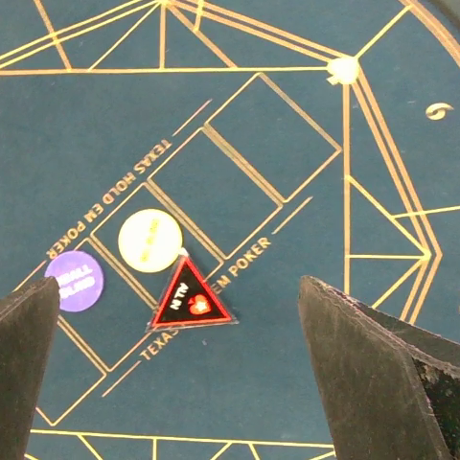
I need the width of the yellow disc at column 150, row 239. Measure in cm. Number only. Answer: 5.0
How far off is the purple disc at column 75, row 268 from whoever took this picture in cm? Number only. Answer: 32.7
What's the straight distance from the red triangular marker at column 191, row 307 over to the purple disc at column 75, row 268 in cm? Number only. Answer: 9.6
